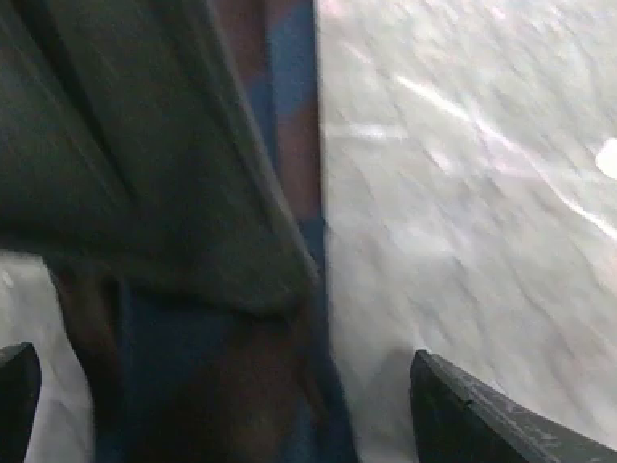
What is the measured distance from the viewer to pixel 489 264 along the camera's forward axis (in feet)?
0.531

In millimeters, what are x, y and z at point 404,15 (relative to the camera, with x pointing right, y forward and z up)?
(23, 182, 54)

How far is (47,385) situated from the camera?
0.514ft

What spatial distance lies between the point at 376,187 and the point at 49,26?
93 mm

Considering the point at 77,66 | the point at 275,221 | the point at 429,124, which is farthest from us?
the point at 429,124

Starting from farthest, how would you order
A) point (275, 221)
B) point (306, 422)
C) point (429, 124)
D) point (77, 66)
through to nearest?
point (429, 124), point (306, 422), point (275, 221), point (77, 66)

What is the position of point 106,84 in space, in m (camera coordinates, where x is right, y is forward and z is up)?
(-0.029, 0.098, 0.021)

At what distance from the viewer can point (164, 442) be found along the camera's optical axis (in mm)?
148

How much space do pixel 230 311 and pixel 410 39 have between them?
0.270ft

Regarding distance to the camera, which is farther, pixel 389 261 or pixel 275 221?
pixel 389 261

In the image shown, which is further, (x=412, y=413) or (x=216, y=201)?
(x=412, y=413)

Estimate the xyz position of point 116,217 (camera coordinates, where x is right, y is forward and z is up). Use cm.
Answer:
(-3.1, 10.9, 0.2)

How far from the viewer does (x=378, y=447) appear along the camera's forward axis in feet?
0.493

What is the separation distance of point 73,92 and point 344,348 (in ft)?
0.283

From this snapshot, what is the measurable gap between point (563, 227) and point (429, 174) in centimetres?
3.2

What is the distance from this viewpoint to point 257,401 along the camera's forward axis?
15.0 cm

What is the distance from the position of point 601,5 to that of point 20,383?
162 mm

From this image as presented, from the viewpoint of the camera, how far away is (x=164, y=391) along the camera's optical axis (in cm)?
15.0

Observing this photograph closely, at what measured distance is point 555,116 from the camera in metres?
0.172

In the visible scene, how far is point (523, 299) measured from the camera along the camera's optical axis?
0.159 metres

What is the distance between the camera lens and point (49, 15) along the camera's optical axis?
9.1 cm

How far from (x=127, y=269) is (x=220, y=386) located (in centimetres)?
4.7
